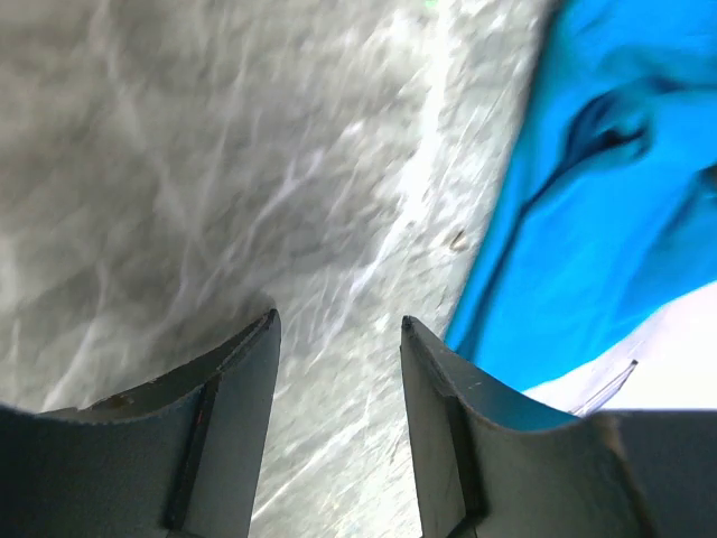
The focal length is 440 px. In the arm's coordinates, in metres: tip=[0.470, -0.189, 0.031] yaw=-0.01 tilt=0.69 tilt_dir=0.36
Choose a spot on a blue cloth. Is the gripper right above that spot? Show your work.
Blue cloth: pixel (601, 234)
Where the gripper would land: (314, 299)
Gap right in the image ≈ 0.152 m
Gap up in the image ≈ -0.013 m, after correcting for the viewing angle (in raw pixels, the point is above the landing spot)
Image right, in the arm's axes = (cos(yaw), sin(yaw)) = (cos(-0.01), sin(-0.01)) = (1.000, -0.010)
Image up, in the arm's axes = (-sin(yaw), cos(yaw)) = (0.010, 1.000)
Move = gap right × image right + gap up × image up = 0.152 × (1.000, -0.010) + (-0.013) × (0.010, 1.000) = (0.152, -0.015) m
Target = tip + move = (0.470, -0.189) + (0.152, -0.015) = (0.622, -0.204) m
Distance to move = √(0.152² + (-0.015)²) = 0.153 m
Lined up (within 0.02 m)? 0.153 ≥ 0.02, so no
